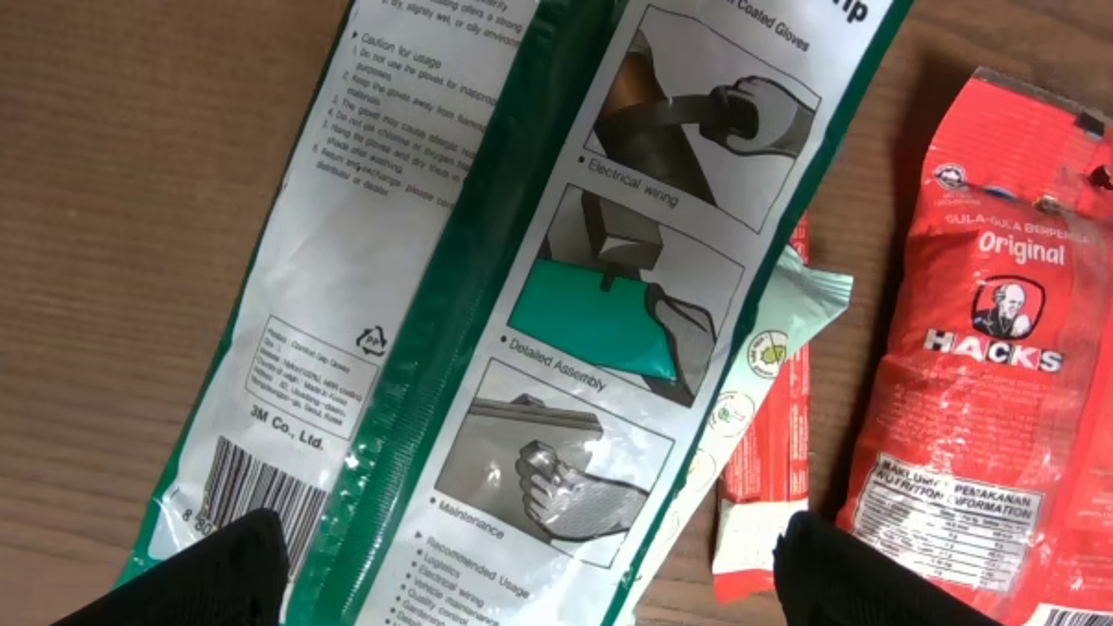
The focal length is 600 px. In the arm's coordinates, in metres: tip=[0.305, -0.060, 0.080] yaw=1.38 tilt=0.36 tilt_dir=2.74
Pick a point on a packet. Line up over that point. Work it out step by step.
Packet: pixel (979, 501)
Where the gripper would land: (504, 442)
Gap right in the image ~ 0.132 m
Gap up in the image ~ -0.019 m
Image right, in the arm's axes = (cos(yaw), sin(yaw)) = (cos(1.38), sin(1.38)) = (0.190, 0.982)
Image up, in the arm's axes = (-sin(yaw), cos(yaw)) = (-0.982, 0.190)
Move = gap right * image right + gap up * image up = 0.132 * (0.190, 0.982) + (-0.019) * (-0.982, 0.190) = (0.044, 0.126) m
Goal = tip + move = (0.305, -0.060) + (0.044, 0.126) = (0.349, 0.066) m
Length of the move = sqrt(0.044**2 + 0.126**2) = 0.133 m
Lined up before the move (within 0.02 m)? 0.133 >= 0.02, so no
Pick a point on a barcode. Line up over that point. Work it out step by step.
Barcode: pixel (250, 486)
Where the gripper would land: (504, 442)
Gap right in the image ~ -0.070 m
Gap up in the image ~ -0.018 m
Image right, in the arm's axes = (cos(yaw), sin(yaw)) = (cos(1.38), sin(1.38)) = (0.190, 0.982)
Image up, in the arm's axes = (-sin(yaw), cos(yaw)) = (-0.982, 0.190)
Move = gap right * image right + gap up * image up = -0.070 * (0.190, 0.982) + (-0.018) * (-0.982, 0.190) = (0.004, -0.072) m
Goal = tip + move = (0.305, -0.060) + (0.004, -0.072) = (0.309, -0.132) m
Length of the move = sqrt(0.004**2 + (-0.072)**2) = 0.072 m
Lined up before the move (within 0.02 m)? 0.072 >= 0.02, so no
